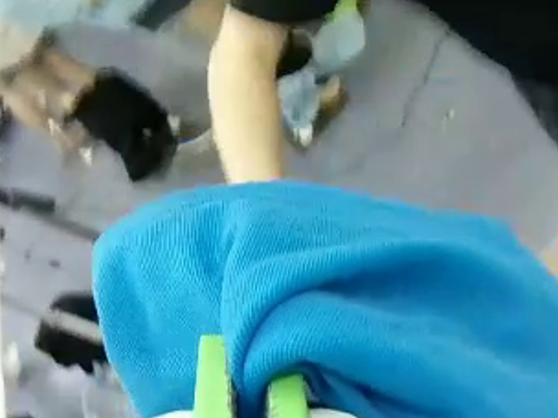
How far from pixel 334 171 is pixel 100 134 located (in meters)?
1.106

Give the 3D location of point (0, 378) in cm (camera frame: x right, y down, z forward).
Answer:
(-68.4, 43.3, 153.0)

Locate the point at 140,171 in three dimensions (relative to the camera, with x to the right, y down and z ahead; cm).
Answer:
(-62.0, -16.6, 294.8)

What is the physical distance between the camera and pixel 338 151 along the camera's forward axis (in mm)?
2301

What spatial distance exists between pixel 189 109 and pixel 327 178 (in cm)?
96.6

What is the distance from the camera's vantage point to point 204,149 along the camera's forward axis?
9.191 ft

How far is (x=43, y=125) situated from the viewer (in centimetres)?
338.1

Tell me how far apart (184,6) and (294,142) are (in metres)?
0.774

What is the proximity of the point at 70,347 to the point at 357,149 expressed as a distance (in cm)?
131.4

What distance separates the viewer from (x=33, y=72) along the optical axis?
2.632 meters

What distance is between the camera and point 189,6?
75.48 inches

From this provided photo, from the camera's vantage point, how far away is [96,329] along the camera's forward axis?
2374 mm

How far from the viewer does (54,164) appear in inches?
148.13

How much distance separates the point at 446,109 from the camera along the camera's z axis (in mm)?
2051

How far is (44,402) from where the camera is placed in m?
3.014

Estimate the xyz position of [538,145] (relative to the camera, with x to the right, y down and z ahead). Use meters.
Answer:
(0.732, -0.168, 1.776)
